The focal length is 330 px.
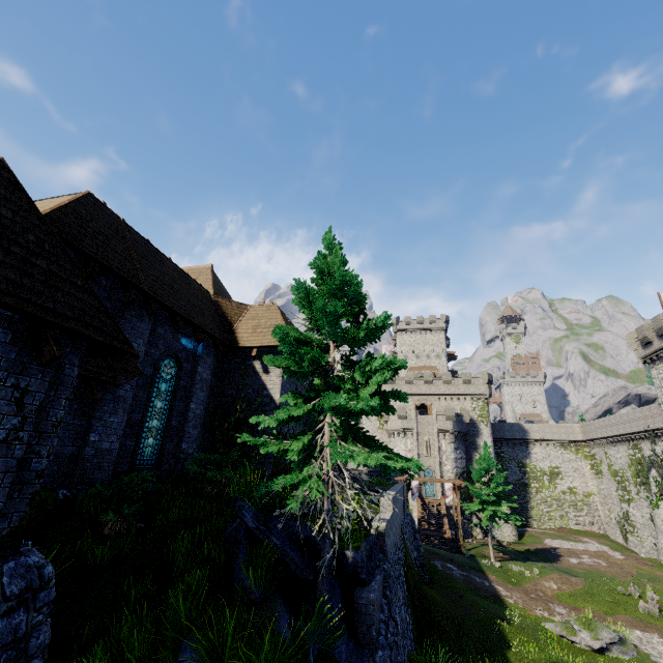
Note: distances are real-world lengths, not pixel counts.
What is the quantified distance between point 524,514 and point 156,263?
61901 mm

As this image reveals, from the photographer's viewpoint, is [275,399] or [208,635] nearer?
[208,635]

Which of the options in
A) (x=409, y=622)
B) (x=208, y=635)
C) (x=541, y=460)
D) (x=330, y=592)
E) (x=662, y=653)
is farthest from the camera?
(x=541, y=460)

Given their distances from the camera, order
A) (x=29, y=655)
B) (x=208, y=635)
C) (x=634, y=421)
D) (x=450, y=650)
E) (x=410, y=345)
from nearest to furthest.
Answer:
(x=29, y=655) < (x=208, y=635) < (x=450, y=650) < (x=634, y=421) < (x=410, y=345)

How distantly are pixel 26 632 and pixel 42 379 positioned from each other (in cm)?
340

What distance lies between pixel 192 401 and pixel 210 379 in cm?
146

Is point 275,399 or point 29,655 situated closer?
point 29,655

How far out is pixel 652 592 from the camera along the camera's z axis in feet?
83.2

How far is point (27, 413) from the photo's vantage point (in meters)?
4.86

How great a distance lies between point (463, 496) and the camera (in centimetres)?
4625

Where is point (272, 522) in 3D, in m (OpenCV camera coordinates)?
(-1.33, 4.36, 7.56)

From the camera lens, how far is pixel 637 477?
135ft

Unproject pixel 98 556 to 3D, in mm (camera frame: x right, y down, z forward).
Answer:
(-4966, 4811, 7078)

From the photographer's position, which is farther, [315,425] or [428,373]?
[428,373]

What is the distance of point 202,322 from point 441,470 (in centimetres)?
4433

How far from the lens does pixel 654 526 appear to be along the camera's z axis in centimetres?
3738

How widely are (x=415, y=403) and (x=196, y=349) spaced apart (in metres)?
46.7

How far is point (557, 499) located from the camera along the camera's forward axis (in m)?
51.8

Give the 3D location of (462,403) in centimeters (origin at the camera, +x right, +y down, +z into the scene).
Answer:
(2091, 1149, 5291)

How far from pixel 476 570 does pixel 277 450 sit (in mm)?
29635

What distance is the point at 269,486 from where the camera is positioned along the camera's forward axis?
23.5ft

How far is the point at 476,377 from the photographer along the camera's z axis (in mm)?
53562

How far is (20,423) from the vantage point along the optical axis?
15.6 feet
